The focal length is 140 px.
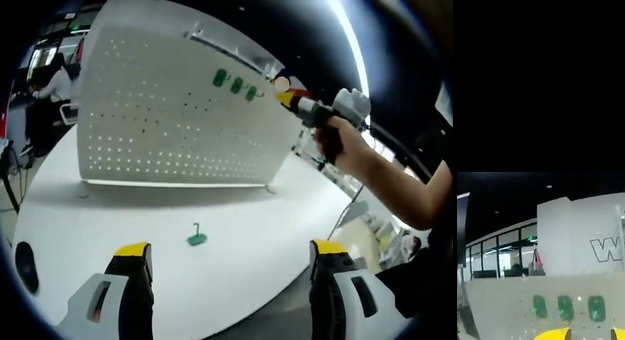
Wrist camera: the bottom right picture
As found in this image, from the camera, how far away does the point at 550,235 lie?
115.19 inches

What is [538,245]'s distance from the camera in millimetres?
3040

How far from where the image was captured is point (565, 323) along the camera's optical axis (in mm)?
216

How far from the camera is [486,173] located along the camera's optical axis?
2.12m

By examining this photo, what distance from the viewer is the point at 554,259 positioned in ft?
9.27

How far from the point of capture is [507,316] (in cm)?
29.7

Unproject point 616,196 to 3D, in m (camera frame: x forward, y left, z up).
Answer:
(2.381, -1.429, 1.249)

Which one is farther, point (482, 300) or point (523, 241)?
point (523, 241)

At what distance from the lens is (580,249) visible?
2.69 m

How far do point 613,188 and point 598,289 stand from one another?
2.91 m

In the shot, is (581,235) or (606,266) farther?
(581,235)

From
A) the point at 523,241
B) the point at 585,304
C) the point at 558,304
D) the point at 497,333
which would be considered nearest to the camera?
the point at 585,304

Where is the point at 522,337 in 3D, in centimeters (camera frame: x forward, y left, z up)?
(27.6, 5.4, -17.6)

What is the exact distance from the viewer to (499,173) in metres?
2.17

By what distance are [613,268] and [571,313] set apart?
2.47 meters

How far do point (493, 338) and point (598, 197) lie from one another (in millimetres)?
2964

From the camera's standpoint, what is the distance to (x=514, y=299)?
0.28 m

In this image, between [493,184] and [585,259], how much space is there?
2.41 meters

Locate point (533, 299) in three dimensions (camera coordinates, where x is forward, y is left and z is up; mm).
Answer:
(252, 18, -78)

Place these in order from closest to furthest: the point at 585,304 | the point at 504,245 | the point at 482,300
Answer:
the point at 585,304 < the point at 482,300 < the point at 504,245

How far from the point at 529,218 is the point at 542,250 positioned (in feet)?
4.81

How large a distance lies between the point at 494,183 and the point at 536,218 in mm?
1753

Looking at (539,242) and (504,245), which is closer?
(539,242)
